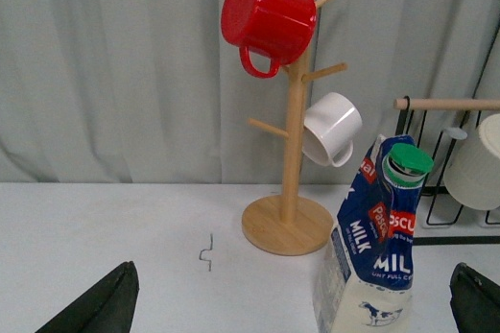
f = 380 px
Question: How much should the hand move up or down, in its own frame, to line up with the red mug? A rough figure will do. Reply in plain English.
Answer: For the arm to point straight at the red mug, its up/down shift in the gripper's own frame is 3 centimeters up.

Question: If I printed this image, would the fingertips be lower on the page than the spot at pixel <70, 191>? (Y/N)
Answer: Y.

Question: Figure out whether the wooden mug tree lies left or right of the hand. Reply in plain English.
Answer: Compared with the jaws, the wooden mug tree is off to the right.

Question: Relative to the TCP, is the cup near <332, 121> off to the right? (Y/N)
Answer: Y

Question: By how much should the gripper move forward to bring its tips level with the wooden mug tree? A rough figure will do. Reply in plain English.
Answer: The axial distance from the jaws to the wooden mug tree is 35 centimeters.

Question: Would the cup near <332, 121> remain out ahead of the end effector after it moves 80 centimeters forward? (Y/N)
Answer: N

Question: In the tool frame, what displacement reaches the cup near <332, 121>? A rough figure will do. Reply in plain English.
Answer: Measured from the fingertips in the tool frame, the cup near <332, 121> lies 9 centimeters right, 9 centimeters down and 36 centimeters forward.

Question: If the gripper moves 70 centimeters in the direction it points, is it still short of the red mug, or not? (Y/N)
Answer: N

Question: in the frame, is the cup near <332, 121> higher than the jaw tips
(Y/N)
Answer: Y.

